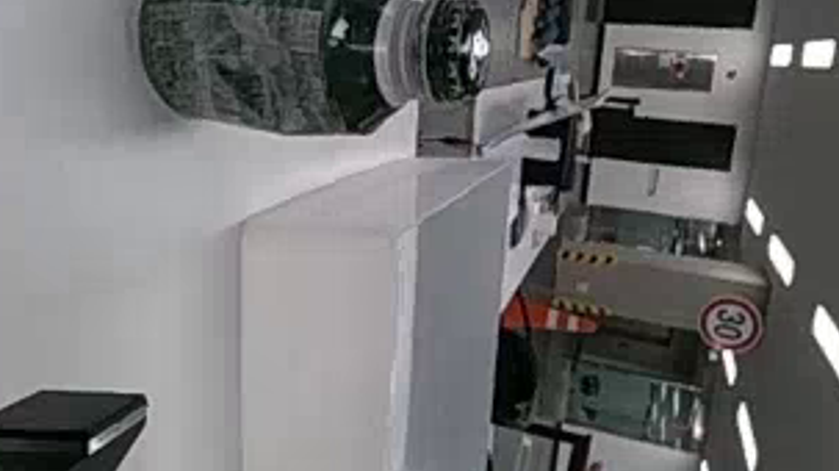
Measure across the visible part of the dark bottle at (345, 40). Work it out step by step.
True size ~ 13.0 cm
Edges: (142, 40), (485, 40)
Apparent size = 485 - 142 = 343 px
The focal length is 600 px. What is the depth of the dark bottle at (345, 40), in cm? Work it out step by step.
Distance = focal length * true size / apparent size = 600 * 13.0 / 343 = 22.7 cm
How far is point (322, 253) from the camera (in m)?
0.296
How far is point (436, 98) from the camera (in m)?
0.217
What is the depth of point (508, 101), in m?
1.362
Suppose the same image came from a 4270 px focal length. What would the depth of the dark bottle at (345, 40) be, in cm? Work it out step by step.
Distance = focal length * true size / apparent size = 4270 * 13.0 / 343 = 161.8 cm
